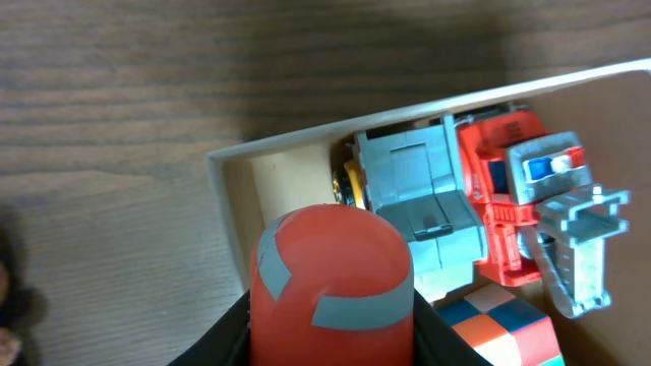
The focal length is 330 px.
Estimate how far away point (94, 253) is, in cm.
20.2
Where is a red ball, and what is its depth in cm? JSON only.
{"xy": [333, 269], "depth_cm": 7.0}
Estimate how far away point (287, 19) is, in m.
0.207
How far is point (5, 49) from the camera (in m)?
0.189
